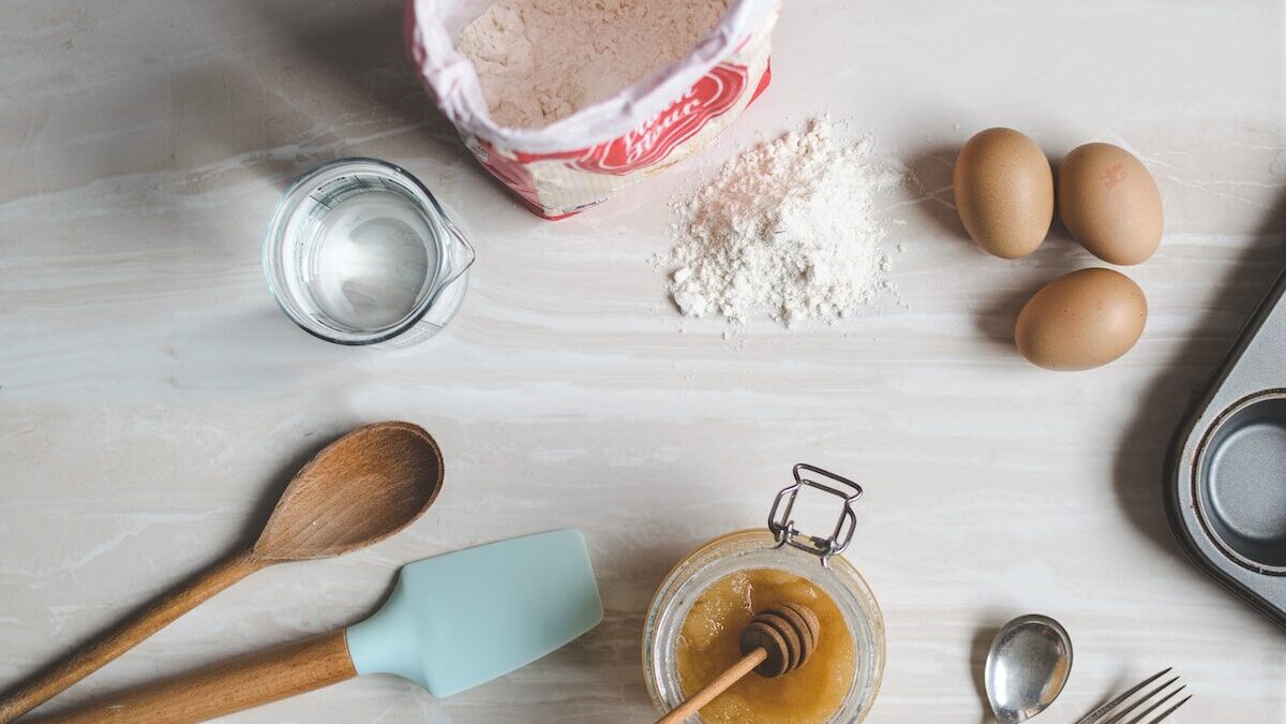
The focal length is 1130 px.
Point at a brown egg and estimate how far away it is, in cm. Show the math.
Position in the image: (1081, 320)
Endpoints: (1015, 341), (1145, 298)
Apparent span = sqrt((1145 - 1015)^2 + (341 - 298)^2) = 137 px
Real span ≈ 5.3 cm
Depth = focal length * real span / apparent span = 1130 * 5.3 / 137 = 43.7 cm
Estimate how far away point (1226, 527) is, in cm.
47.5
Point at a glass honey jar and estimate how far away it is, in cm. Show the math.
Position in the image: (759, 585)
Endpoints: (651, 693), (851, 564)
Apparent span = sqrt((851 - 651)^2 + (693 - 564)^2) = 238 px
Real span ≈ 9.0 cm
Depth = focal length * real span / apparent span = 1130 * 9.0 / 238 = 42.7 cm
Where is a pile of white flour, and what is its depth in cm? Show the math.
Position in the image: (783, 233)
Endpoints: (670, 293), (896, 177)
Apparent span = sqrt((896 - 670)^2 + (293 - 177)^2) = 254 px
Real span ≈ 10.4 cm
Depth = focal length * real span / apparent span = 1130 * 10.4 / 254 = 46.3 cm
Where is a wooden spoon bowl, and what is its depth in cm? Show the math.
Position in the image: (353, 495)
Endpoints: (250, 555), (435, 443)
Apparent span = sqrt((435 - 250)^2 + (555 - 443)^2) = 216 px
Real span ≈ 8.9 cm
Depth = focal length * real span / apparent span = 1130 * 8.9 / 216 = 46.6 cm
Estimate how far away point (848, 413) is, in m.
0.48
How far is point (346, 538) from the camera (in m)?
0.47
